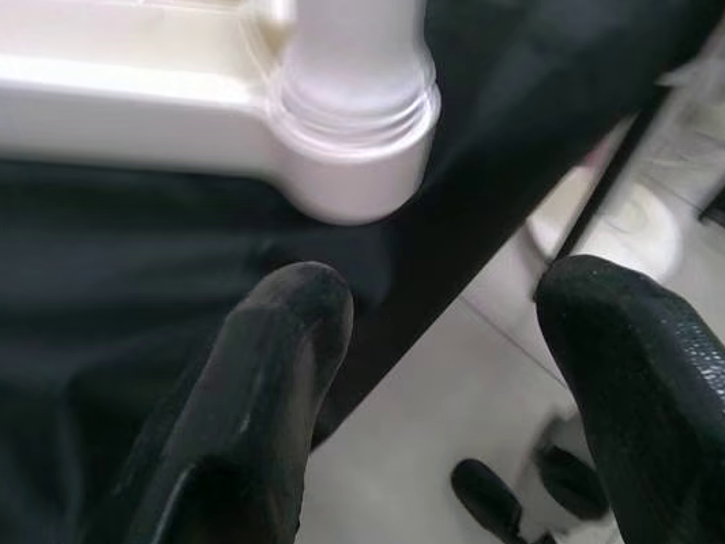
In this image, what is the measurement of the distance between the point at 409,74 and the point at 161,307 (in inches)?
3.60

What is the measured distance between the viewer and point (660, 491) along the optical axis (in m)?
0.06

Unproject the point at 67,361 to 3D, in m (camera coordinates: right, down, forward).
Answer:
(-0.067, 0.021, 0.131)

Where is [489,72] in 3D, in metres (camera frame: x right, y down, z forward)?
(0.047, -0.074, 0.200)

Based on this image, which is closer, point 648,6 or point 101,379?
point 101,379

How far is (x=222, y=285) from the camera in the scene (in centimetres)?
14.8

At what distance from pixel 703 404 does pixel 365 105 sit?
12.0 centimetres

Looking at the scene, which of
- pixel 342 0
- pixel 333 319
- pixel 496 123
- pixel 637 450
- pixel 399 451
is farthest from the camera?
pixel 399 451

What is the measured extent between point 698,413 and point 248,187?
13.8 cm

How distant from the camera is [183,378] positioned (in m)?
0.07

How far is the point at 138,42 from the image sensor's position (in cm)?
17.4

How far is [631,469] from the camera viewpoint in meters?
0.07

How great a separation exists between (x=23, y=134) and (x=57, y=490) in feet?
0.35

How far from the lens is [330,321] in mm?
89

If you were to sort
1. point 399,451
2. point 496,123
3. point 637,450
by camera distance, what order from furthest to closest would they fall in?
point 399,451
point 496,123
point 637,450

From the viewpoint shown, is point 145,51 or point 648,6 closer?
point 145,51

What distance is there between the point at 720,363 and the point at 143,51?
176 mm

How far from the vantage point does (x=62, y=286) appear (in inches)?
5.58

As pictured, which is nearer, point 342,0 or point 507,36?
point 342,0

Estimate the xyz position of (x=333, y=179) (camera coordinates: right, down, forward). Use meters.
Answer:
(-0.009, -0.027, 0.164)

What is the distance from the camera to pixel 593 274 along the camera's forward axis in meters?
0.08

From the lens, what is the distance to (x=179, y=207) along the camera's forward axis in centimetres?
15.8

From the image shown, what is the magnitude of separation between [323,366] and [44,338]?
81mm
